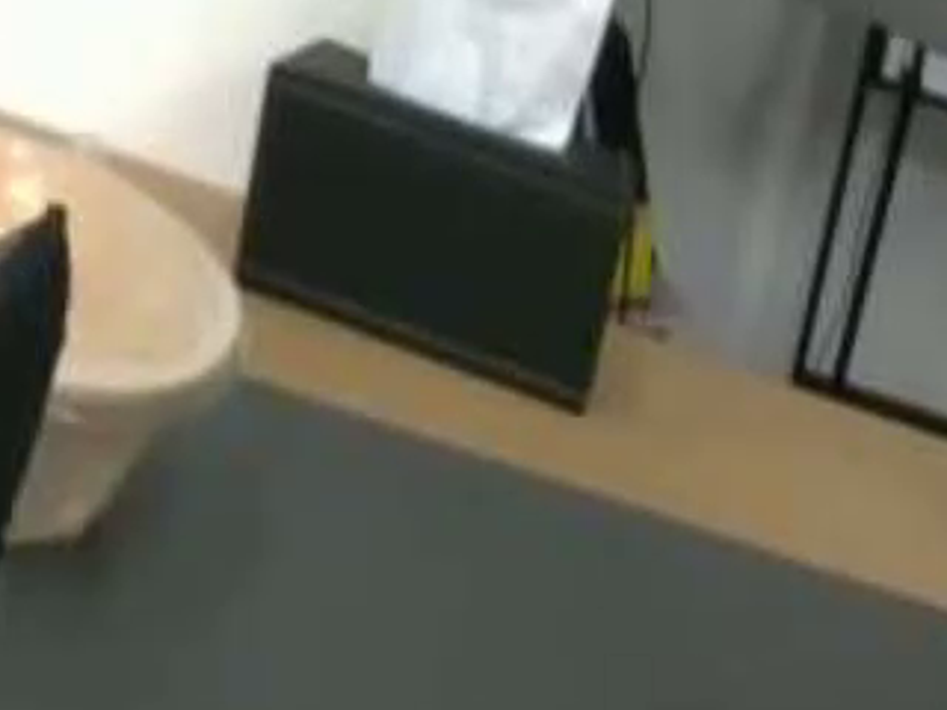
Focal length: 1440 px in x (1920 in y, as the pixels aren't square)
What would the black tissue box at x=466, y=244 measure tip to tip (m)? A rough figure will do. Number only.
0.19
